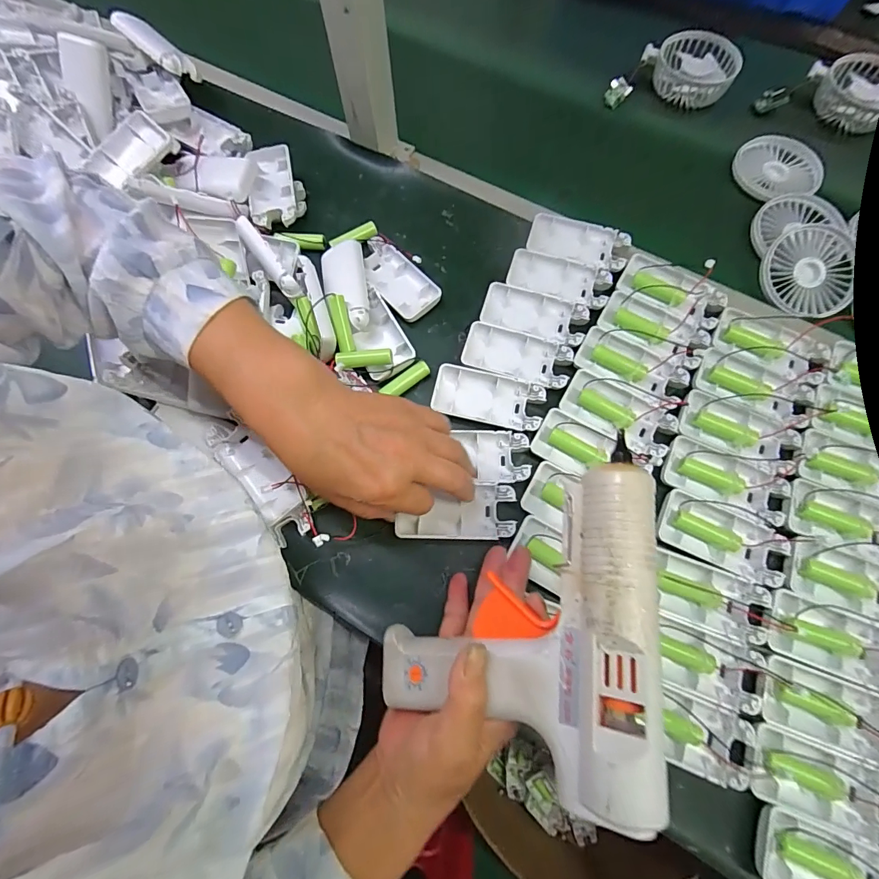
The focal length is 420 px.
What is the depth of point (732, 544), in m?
0.33
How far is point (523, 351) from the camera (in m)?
0.38
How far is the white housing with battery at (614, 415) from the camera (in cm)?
36.6
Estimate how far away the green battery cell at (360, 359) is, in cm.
37.3
